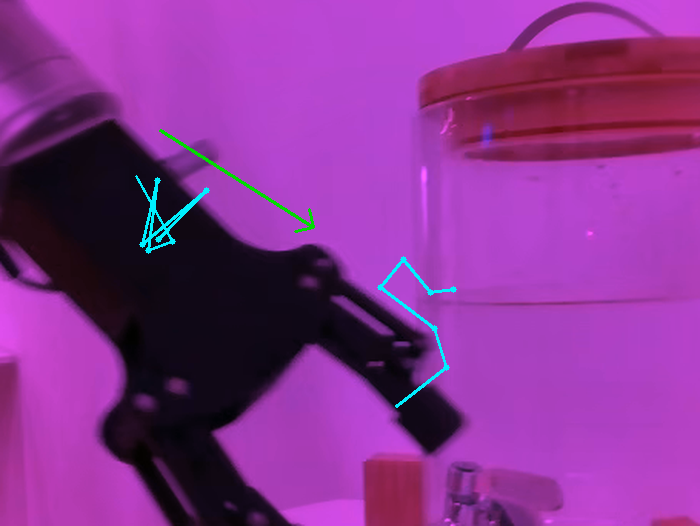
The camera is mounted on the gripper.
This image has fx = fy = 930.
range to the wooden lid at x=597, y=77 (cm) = 33.1
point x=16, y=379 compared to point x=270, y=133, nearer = point x=270, y=133
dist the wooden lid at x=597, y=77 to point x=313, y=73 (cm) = 55.2
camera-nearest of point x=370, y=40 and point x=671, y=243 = point x=671, y=243
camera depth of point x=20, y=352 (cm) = 168.0
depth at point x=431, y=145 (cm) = 38.4
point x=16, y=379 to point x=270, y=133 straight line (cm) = 100.2
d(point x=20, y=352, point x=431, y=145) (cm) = 144.9
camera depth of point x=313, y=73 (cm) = 85.8
